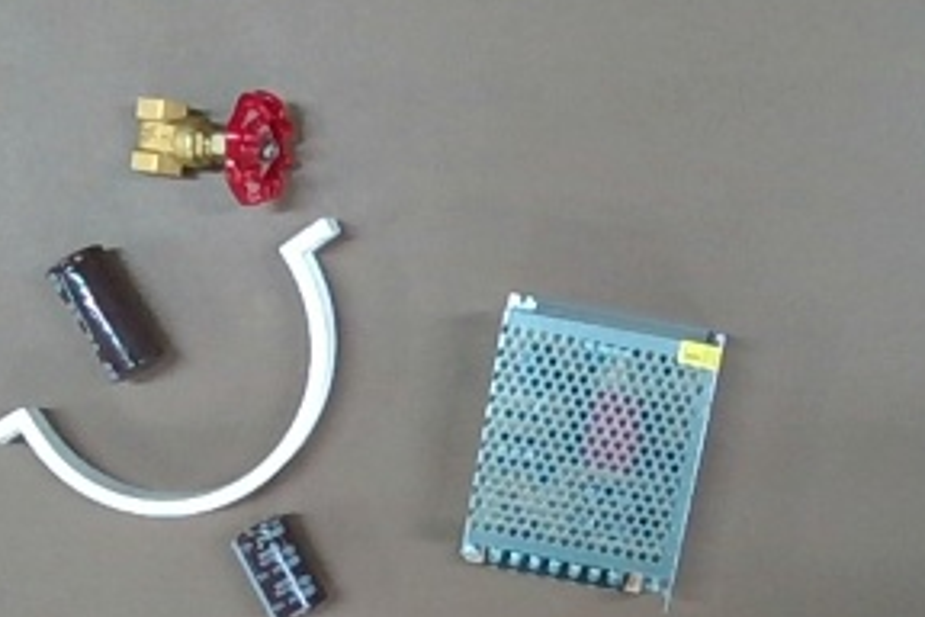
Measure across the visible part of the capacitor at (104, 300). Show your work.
Actual size ≈ 6.4 cm
Opposite edges: (74, 252), (147, 369)
Size in the image = √((147 − 74)² + (369 − 252)²) = 138 px
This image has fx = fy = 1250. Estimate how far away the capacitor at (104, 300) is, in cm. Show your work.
Depth = focal length × actual size / size in the image = 1250 × 6.4 / 138 = 58.0 cm
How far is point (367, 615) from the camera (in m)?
0.619
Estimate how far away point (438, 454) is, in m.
0.606
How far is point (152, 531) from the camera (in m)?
0.620
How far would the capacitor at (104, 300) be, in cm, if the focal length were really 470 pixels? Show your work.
Depth = focal length × actual size / size in the image = 470 × 6.4 / 138 = 21.8 cm
